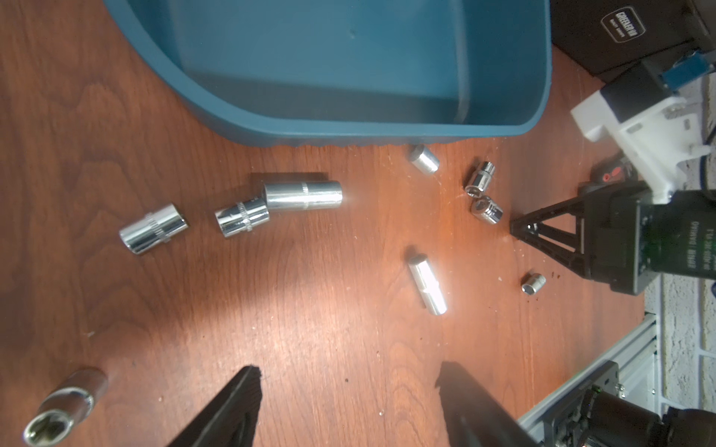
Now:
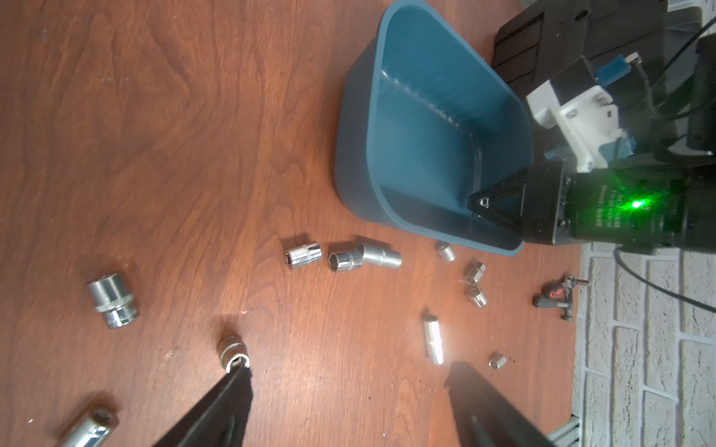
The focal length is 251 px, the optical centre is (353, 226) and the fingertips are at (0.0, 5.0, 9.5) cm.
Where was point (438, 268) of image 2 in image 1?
[419, 187]
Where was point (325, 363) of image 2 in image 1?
[261, 359]
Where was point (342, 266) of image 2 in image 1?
[231, 226]
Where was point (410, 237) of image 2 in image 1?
[360, 152]
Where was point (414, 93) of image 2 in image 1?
out of view
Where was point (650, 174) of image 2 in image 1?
out of view
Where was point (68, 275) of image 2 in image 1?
out of view
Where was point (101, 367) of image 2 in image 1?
out of view
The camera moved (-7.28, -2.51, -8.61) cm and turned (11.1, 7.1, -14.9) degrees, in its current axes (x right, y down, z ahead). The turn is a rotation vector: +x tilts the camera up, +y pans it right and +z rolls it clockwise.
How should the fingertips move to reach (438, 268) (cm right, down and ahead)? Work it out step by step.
In image 1: (419, 187)
Lens distortion: small
Corrected for the turn = (419, 187) rotated by (-11.1, -7.1, 14.9) degrees = (388, 250)
Shift in x = 388 - 438 = -50 px
Pixels from centre = 388 - 353 = 35 px
Depth = (focal length * move right - pixels from centre * move ahead) / shift = (251 * (-7.28) - 35 * (-8.61)) / (-50) = (-1827.28 - (-301.35)) / (-50) = -1525.93 / (-50) = 30.5 cm
Right of the camera ~ 10.3 cm
Down from the camera ~ 4.8 cm
From the fingertips = (right, down, depth) - fingertips = (10.3, 4.8, 30.5) - (0.0, 5.0, 9.5) = (10.3, -0.2, 21.0) cm
Would the fingertips close on that exact spot? no
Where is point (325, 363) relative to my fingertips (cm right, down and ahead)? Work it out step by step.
In image 1: (261, 359)
Lens distortion: small
Corrected for the turn = (261, 359) rotated by (-11.1, -7.1, 14.9) degrees = (163, 401)
Shift in x = 163 - 325 = -162 px
Pixels from centre = 163 - 353 = -190 px
Depth = (focal length * move right - pixels from centre * move ahead) / shift = (251 * (-7.28) - (-190) * (-8.61)) / (-162) = (-1827.28 - 1635.9) / (-162) = -3463.18 / (-162) = 21.4 cm
Right of the camera ~ -2.4 cm
Down from the camera ~ 10.9 cm
From the fingertips = (right, down, depth) - fingertips = (-2.4, 10.9, 21.4) - (0.0, 5.0, 9.5) = (-2.4, 5.9, 11.9) cm
Would the fingertips close on that exact spot? no
